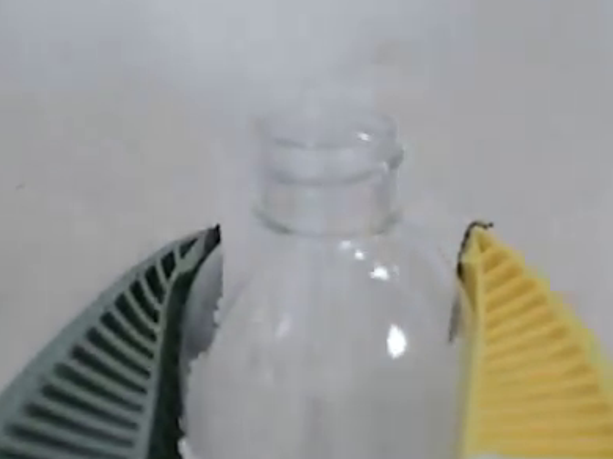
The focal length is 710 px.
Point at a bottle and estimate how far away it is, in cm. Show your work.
Location: (321, 407)
Opposite edges: (217, 309), (457, 313)
Size in the image = √((457 - 217)² + (313 - 309)²) = 240 px
True size ≈ 4.6 cm
Depth = focal length × true size / size in the image = 710 × 4.6 / 240 = 13.6 cm
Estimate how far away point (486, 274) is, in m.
0.139
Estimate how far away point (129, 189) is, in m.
0.192
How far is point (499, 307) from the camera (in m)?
0.131
